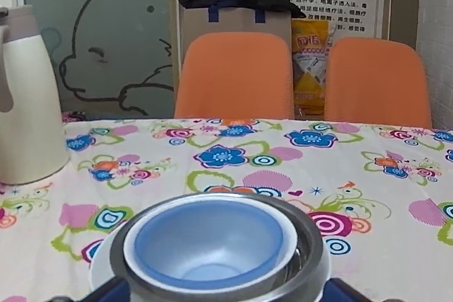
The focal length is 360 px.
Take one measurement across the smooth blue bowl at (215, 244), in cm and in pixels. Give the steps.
Physical span: about 10.1 cm
Edges: (133, 250), (283, 239)
Span in pixels = sqrt((283 - 133)^2 + (250 - 239)^2) = 150 px
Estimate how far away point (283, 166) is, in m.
0.493
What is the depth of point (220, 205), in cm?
28.1
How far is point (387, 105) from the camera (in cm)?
103.8
